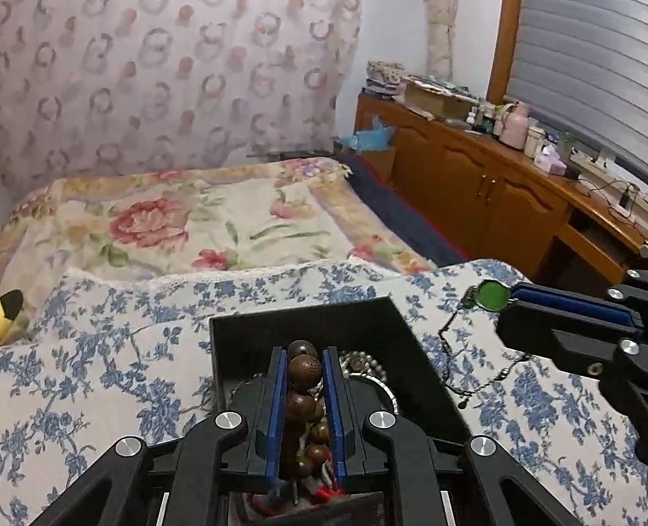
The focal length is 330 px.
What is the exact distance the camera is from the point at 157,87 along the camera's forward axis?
146.0 centimetres

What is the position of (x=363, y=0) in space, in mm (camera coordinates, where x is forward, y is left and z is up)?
(1618, -283, 1711)

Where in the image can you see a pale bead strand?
(362,363)

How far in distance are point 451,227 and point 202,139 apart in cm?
149.6

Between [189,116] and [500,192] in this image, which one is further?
[189,116]

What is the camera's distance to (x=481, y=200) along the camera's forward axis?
1384 mm

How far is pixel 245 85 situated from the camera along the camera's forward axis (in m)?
1.697

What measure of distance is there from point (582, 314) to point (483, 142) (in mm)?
1528

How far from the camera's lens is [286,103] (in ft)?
6.087

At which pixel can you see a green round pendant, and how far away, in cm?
(493, 295), 11.1 cm

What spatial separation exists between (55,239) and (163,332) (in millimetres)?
811

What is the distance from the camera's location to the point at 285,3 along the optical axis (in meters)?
1.460

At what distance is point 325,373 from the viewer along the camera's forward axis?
0.104 meters

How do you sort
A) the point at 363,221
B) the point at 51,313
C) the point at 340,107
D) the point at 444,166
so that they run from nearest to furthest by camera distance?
the point at 51,313, the point at 363,221, the point at 444,166, the point at 340,107

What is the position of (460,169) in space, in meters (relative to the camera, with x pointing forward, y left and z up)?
(1.455, -0.668, 0.460)

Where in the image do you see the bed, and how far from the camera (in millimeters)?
(210, 228), 903 millimeters

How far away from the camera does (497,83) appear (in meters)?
1.525

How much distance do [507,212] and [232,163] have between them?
1.599 m

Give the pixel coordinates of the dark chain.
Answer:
[455,339]

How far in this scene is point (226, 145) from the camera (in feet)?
6.153

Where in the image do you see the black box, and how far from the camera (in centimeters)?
(306, 326), 22.2 centimeters

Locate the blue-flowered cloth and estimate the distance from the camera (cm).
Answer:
(56, 393), 17.5 cm

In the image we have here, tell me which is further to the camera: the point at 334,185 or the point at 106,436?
the point at 334,185
